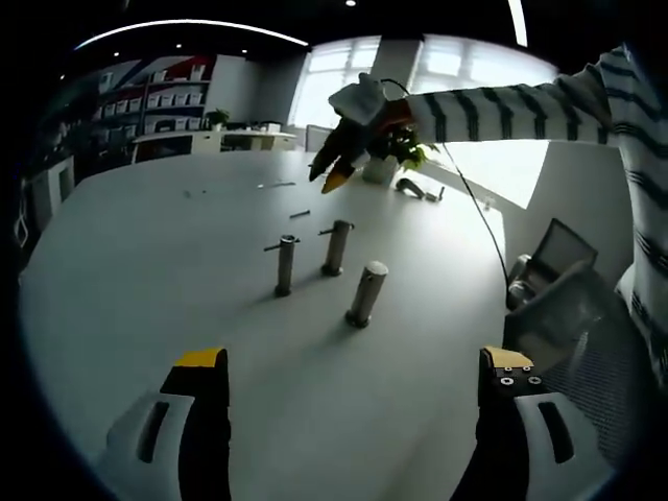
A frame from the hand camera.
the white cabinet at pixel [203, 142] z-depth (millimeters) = 1999
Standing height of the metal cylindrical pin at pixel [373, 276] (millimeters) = 66
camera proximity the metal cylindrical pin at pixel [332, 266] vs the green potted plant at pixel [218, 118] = metal cylindrical pin
